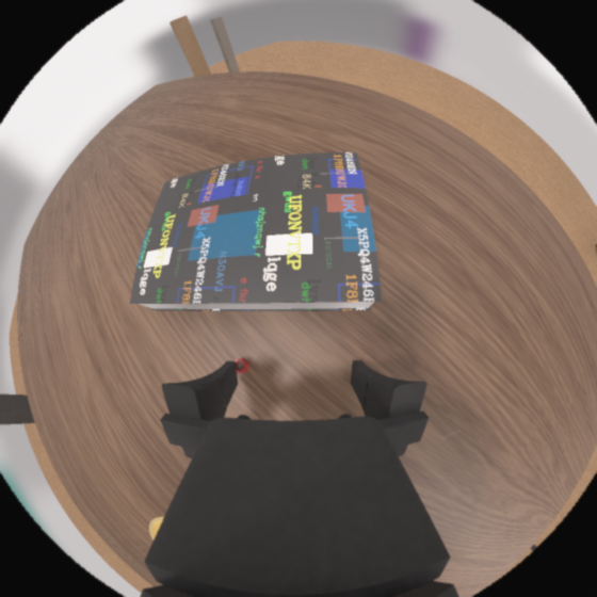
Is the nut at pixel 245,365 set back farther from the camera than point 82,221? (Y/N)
N.

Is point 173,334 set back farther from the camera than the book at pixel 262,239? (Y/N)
Y.

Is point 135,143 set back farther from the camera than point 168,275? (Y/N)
Y.

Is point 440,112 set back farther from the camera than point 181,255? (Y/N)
Y.

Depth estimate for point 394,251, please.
14.4 centimetres.

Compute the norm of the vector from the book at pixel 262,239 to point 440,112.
223.2 centimetres.

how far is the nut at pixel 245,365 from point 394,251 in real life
13.2 centimetres.

